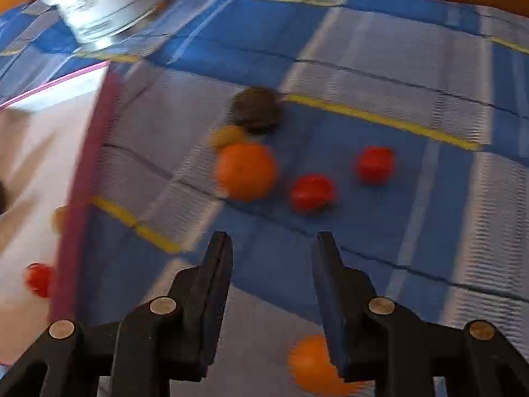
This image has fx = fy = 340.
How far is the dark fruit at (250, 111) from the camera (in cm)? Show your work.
Actual span ≈ 4.2 cm
Opposite edges: (228, 111), (282, 111)
Apparent span = 282 - 228 = 54 px
Distance = focal length × actual span / apparent span = 340 × 4.2 / 54 = 26.4 cm
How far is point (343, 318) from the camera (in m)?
0.075
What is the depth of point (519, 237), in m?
0.178
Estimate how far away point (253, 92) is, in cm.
26.5
